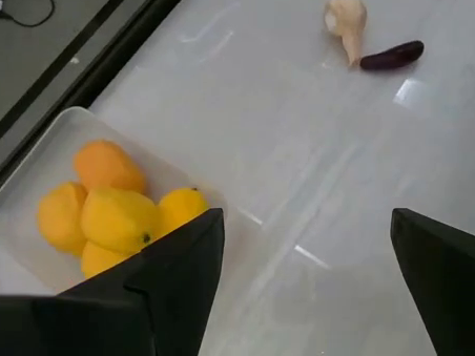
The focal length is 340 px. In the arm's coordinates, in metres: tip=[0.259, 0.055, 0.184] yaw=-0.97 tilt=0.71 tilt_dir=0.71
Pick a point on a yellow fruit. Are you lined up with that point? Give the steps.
Yellow fruit: pixel (60, 205)
Where the gripper would land if it went straight down: (312, 272)
Gap right in the picture ≈ -0.213 m
Gap up in the picture ≈ 0.055 m
Picture right, in the arm's axes = (cos(yaw), sin(yaw)) = (cos(-0.97), sin(-0.97)) = (0.565, -0.825)
Picture up, in the arm's axes = (-sin(yaw), cos(yaw)) = (0.825, 0.565)
Move = gap right × picture right + gap up × picture up = -0.213 × (0.565, -0.825) + 0.055 × (0.825, 0.565) = (-0.075, 0.207) m
Goal = tip + move = (0.259, 0.055) + (-0.075, 0.207) = (0.184, 0.262) m
Length of the move = √((-0.075)² + 0.207²) = 0.220 m
Lined up (within 0.02 m)? 0.220 ≥ 0.02, so no
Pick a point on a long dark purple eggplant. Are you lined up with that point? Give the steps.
Long dark purple eggplant: pixel (394, 58)
Where the gripper would land if it went straight down: (312, 272)
Gap right in the picture ≈ 0.086 m
Gap up in the picture ≈ 0.194 m
Picture right, in the arm's axes = (cos(yaw), sin(yaw)) = (cos(-0.97), sin(-0.97)) = (0.565, -0.825)
Picture up, in the arm's axes = (-sin(yaw), cos(yaw)) = (0.825, 0.565)
Move = gap right × picture right + gap up × picture up = 0.086 × (0.565, -0.825) + 0.194 × (0.825, 0.565) = (0.209, 0.039) m
Goal = tip + move = (0.259, 0.055) + (0.209, 0.039) = (0.468, 0.094) m
Length of the move = √(0.209² + 0.039²) = 0.213 m
Lined up (within 0.02 m)? 0.213 ≥ 0.02, so no
